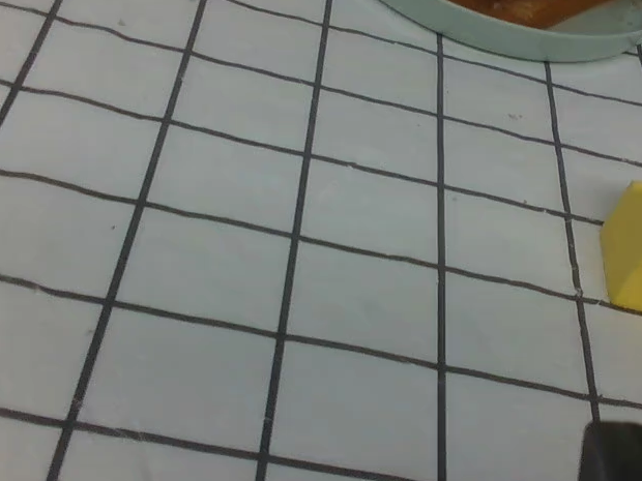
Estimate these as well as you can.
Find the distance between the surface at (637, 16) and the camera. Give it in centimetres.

About 42.0 cm.

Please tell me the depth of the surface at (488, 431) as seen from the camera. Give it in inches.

About 9.8 in from the camera.

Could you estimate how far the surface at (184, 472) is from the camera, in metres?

About 0.219 m.

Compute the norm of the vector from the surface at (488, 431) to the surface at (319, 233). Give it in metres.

It comes to 0.079 m.

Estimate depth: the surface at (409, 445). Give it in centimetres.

Around 23.9 cm.

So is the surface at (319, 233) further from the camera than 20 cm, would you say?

yes

